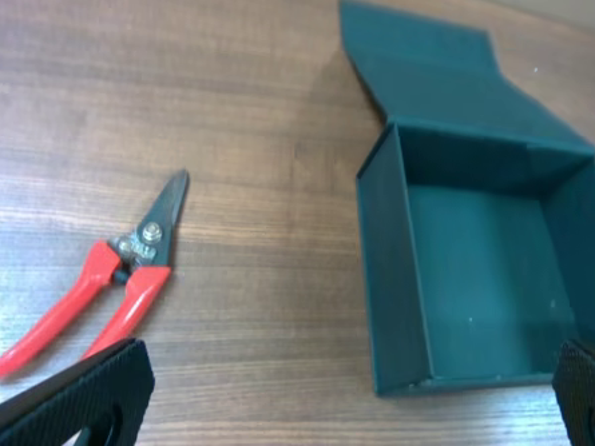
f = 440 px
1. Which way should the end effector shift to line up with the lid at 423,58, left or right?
right
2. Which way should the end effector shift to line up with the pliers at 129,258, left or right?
left
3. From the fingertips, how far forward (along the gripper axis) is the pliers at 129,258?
16.6 cm.
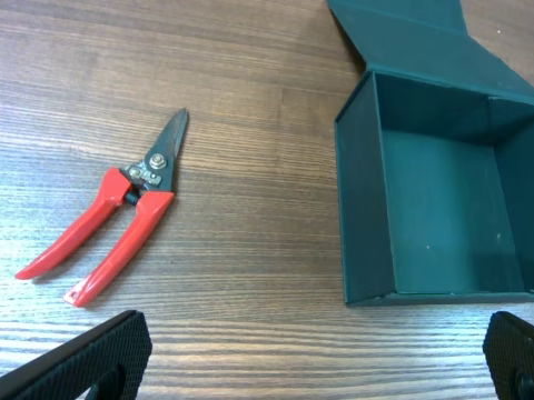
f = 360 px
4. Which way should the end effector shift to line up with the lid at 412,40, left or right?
right
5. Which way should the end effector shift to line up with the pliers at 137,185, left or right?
left
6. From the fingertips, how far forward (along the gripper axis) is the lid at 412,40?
34.5 cm.
